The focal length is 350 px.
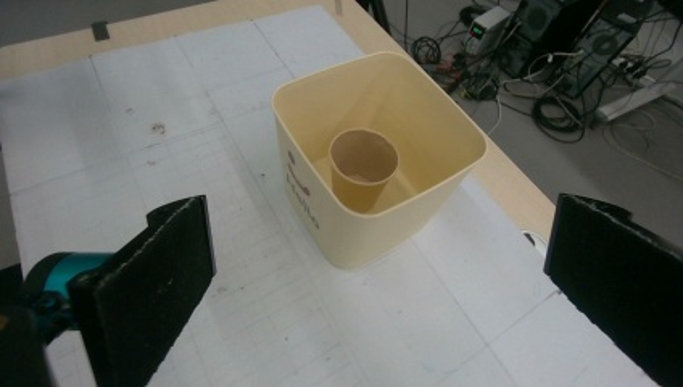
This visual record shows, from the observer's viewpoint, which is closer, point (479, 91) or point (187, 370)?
point (187, 370)

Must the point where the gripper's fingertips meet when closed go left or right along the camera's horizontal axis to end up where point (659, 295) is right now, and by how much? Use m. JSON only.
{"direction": "right", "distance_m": 0.049}

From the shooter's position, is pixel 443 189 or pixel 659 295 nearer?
pixel 659 295

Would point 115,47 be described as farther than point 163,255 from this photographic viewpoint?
Yes

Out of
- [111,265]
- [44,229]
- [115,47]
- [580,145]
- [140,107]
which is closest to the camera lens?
[111,265]

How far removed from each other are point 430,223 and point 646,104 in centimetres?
178.7

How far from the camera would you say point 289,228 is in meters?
0.399

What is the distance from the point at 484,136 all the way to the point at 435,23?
5.662 ft

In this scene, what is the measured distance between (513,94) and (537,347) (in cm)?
141.5

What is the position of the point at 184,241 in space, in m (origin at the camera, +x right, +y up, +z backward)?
(-0.036, -0.011, -0.081)

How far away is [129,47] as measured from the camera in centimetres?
52.6

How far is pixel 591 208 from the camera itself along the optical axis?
7.8cm

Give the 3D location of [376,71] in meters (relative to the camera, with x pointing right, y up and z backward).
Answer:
(0.039, 0.132, -0.376)

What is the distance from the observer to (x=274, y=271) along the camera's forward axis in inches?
14.64

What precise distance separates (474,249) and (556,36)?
1.501m

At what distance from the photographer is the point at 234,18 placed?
0.602 metres

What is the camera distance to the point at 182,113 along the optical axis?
47.0cm

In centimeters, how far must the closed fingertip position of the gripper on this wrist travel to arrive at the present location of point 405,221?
21.6

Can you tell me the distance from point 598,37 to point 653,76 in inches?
20.14

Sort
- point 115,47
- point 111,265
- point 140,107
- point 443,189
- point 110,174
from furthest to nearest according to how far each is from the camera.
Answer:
point 115,47 → point 140,107 → point 110,174 → point 443,189 → point 111,265

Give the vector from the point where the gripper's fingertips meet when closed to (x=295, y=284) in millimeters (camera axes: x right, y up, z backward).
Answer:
(-56, -86, -254)

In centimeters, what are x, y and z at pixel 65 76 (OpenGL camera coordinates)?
(-38.2, 16.4, -48.2)

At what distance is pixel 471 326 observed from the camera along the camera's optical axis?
0.367 metres

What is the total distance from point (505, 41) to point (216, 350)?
1.752 meters

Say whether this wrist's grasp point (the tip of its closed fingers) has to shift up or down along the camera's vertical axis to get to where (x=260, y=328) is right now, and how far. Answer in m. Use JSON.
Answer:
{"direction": "down", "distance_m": 0.122}

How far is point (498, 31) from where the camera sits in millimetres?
1523

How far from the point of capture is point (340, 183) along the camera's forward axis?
36.0 centimetres
